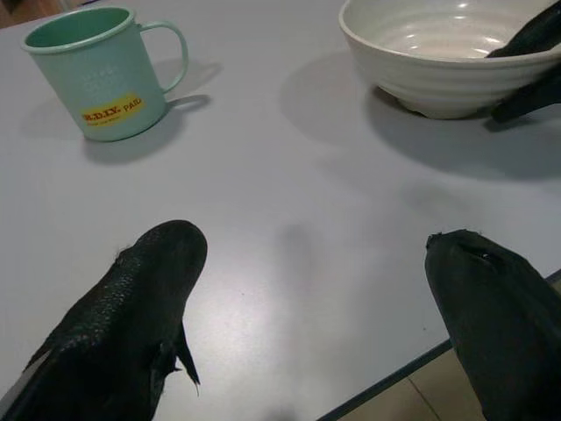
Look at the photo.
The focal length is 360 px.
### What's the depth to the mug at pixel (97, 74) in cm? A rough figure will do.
26 cm

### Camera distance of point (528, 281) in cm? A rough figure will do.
7 cm

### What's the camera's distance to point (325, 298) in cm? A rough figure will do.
19 cm

